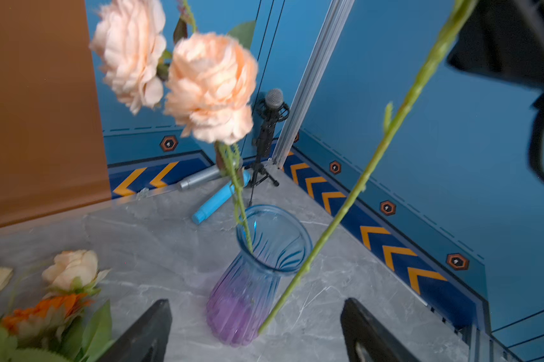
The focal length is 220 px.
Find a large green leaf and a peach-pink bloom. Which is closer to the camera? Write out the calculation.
Large green leaf: at (97, 332), depth ≈ 28.6 cm
Peach-pink bloom: at (212, 71), depth ≈ 13.7 cm
Compare the depths: 13.7 < 28.6
Closer: peach-pink bloom
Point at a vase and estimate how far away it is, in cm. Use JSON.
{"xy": [242, 294], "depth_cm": 30.3}
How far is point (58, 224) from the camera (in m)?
0.419
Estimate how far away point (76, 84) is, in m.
0.352
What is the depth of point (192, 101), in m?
0.147
